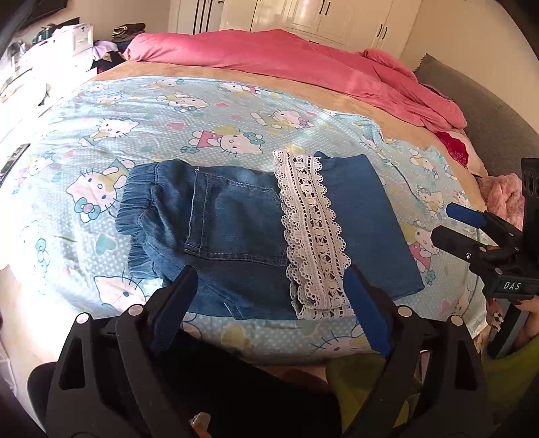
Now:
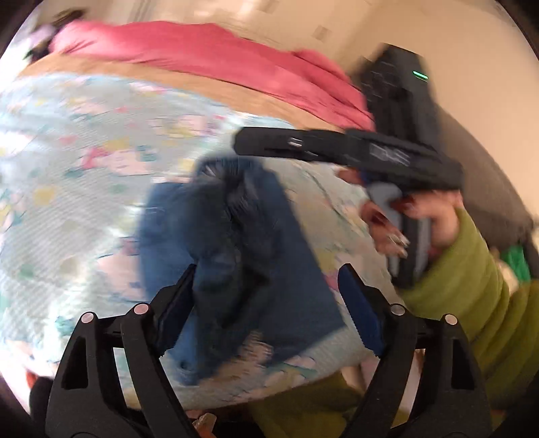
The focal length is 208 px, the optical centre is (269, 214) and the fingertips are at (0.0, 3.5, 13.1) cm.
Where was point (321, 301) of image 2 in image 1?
[405, 265]
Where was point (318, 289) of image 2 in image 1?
[402, 255]
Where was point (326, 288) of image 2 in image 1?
[409, 255]
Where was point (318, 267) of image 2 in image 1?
[403, 236]
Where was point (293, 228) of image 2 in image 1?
[384, 203]
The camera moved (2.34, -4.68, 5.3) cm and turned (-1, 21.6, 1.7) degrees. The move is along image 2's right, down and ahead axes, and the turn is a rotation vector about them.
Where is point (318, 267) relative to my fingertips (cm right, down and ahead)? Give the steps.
Same point in image 1: (403, 236)
Lens distortion: significant, but it mostly cancels in the depth
Corrected for the turn = (403, 236) rotated by (1, -21.6, -1.7) degrees = (310, 227)
Parallax in y = 227 - 267 = -40 px
Pixels from centre = 227 - 214 = 13 px
Depth = (focal length · move down - pixels from centre · move ahead) / parallax = (208 · (-4.68) - 13 · 5.3) / (-40) = (-973.44 - 68.9) / (-40) = -1042.34 / (-40) = 26.1 cm
Right of the camera ≈ 6.5 cm
Down from the camera ≈ 6.8 cm
Offset = (right, down, depth) - fingertips = (6.5, 6.8, 26.1) - (0.0, 3.5, 13.1) = (6.5, 3.3, 13.0) cm
Between the fingers? no
